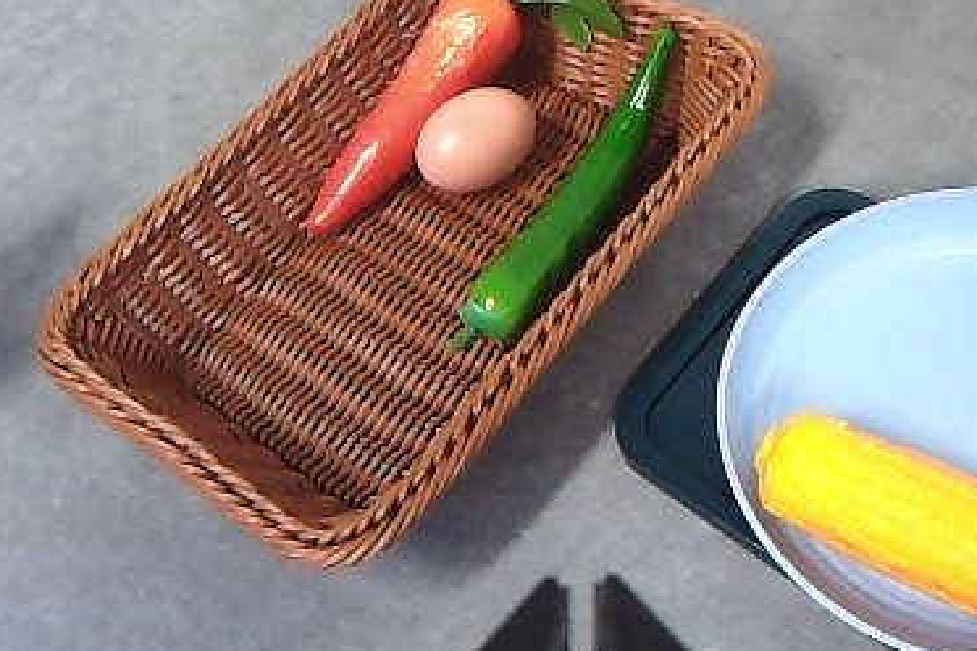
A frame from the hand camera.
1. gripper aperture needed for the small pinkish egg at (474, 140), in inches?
2.2 inches
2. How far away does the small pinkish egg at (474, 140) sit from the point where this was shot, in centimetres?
52.6 centimetres
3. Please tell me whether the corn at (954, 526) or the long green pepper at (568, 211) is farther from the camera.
The long green pepper
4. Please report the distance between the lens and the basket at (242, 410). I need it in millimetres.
515 millimetres
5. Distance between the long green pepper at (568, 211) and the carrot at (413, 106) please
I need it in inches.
3.7 inches
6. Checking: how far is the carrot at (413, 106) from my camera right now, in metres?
0.544 metres
